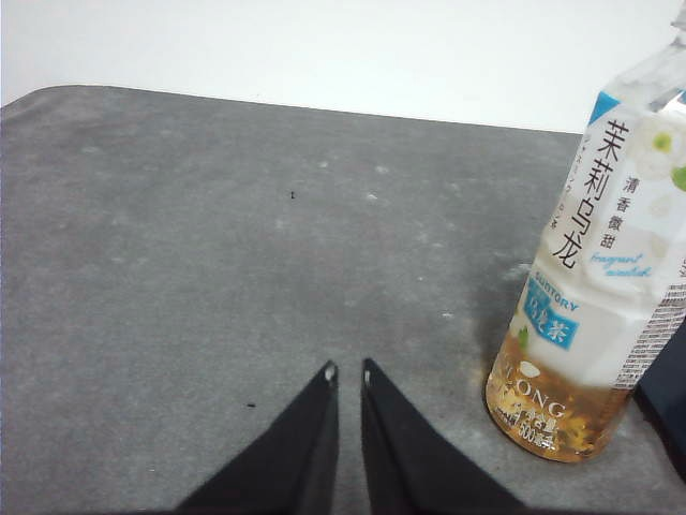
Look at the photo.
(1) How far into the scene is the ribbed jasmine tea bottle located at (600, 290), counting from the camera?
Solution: Around 200 mm
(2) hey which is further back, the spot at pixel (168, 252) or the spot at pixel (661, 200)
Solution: The spot at pixel (168, 252)
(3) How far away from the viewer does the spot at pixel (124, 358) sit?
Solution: Around 272 mm
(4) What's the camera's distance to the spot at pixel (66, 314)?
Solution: Around 296 mm
